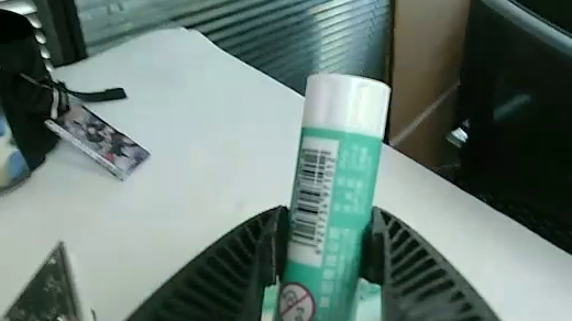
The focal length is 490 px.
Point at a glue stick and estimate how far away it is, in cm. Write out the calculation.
Position in the image: (345, 107)
Edges: (289, 237), (361, 248)
Size in the image = √((361 − 289)² + (248 − 237)²) = 73 px
Real size ≈ 1.9 cm
Depth = focal length × real size ÷ size in the image = 490 × 1.9 ÷ 73 = 12.8 cm
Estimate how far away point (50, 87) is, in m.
0.512
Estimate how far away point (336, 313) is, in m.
0.129
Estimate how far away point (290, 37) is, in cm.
106.9
